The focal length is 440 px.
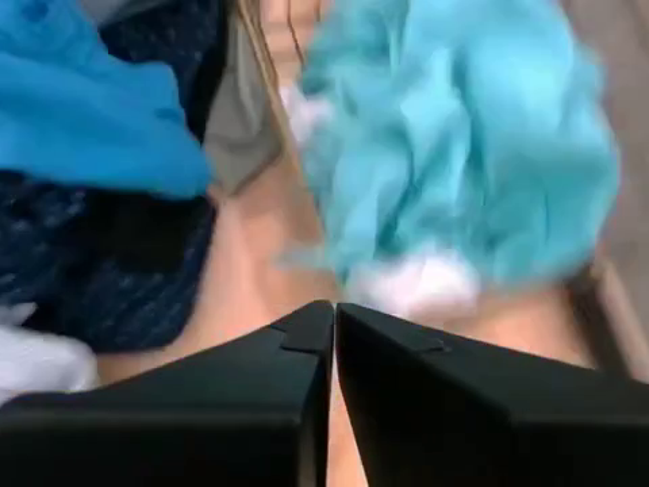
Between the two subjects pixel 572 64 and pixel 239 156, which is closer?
pixel 572 64

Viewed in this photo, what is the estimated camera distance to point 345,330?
9.0 centimetres

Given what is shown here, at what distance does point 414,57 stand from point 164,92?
0.500 feet

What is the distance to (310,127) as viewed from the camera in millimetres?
256

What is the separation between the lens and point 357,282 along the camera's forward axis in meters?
0.213

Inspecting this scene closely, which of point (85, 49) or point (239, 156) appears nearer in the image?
point (85, 49)

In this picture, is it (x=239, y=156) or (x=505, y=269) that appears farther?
(x=239, y=156)

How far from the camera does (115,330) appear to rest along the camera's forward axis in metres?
0.275

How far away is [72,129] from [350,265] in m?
0.162

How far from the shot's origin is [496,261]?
0.763 ft

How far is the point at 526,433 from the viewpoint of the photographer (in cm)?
4.2

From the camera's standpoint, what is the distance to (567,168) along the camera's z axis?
0.706ft

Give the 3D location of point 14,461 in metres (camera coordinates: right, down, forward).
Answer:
(-0.026, 0.018, 0.034)

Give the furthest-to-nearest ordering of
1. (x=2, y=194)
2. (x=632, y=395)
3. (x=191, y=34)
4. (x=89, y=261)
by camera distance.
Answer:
(x=191, y=34), (x=89, y=261), (x=2, y=194), (x=632, y=395)

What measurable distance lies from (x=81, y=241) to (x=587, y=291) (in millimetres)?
360

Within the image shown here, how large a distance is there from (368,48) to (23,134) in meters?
0.196

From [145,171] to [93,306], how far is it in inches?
3.68

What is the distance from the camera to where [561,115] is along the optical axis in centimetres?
21.6

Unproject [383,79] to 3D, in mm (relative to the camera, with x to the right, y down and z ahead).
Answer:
(32, -90, 243)

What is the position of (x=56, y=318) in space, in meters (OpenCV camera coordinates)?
(-0.165, 0.046, 0.257)

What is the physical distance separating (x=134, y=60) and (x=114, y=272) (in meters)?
0.147

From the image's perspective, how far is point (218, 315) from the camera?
310 mm

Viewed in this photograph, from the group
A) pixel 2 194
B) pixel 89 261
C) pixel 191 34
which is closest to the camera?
pixel 2 194
